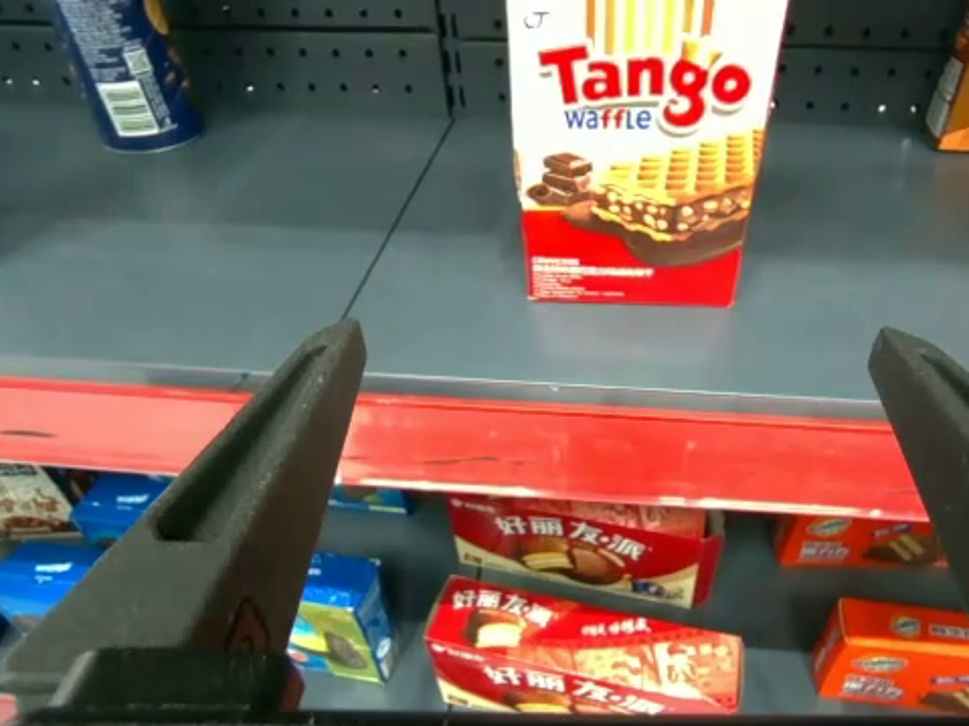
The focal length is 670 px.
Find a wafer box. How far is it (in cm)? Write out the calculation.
Pixel: (638, 140)
Edges: (514, 153), (763, 153)
Apparent size = 763 - 514 = 249 px
Actual size ≈ 9.5 cm
Depth = focal length × actual size / apparent size = 670 × 9.5 / 249 = 25.6 cm
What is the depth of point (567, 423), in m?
0.262
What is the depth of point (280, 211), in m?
0.371
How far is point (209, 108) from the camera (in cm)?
47.6
